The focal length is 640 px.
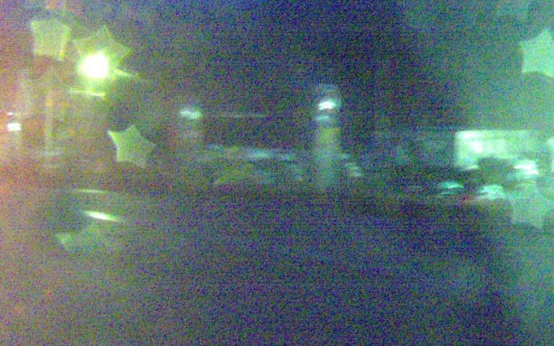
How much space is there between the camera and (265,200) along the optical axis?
1224 centimetres

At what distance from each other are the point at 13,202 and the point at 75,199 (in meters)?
0.96

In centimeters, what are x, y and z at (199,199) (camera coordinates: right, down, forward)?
(-137, 45, 1212)

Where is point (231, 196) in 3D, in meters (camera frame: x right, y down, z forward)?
(-0.85, 0.42, 12.83)

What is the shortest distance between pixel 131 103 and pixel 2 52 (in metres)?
18.3

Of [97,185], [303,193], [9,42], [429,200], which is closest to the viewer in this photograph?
[429,200]

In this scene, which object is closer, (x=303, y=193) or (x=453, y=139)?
(x=303, y=193)

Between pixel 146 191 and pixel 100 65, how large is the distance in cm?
6138

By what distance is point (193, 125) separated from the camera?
150ft

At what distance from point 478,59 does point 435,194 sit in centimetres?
2038

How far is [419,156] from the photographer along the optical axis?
74685 mm

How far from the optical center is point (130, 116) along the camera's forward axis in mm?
73240

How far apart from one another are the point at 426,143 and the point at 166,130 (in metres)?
31.6

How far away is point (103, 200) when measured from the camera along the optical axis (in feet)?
38.2

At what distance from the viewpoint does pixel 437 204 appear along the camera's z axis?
10215 mm

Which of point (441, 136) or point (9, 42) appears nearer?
point (441, 136)

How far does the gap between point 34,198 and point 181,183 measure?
3062 mm

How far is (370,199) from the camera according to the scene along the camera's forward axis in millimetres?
11090

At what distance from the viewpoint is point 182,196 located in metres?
12.7

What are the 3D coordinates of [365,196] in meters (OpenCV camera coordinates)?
(1.61, 0.40, 11.55)

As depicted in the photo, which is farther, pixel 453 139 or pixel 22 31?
pixel 22 31

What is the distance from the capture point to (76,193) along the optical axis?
1301 centimetres

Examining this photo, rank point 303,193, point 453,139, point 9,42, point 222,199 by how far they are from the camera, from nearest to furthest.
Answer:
point 303,193, point 222,199, point 453,139, point 9,42
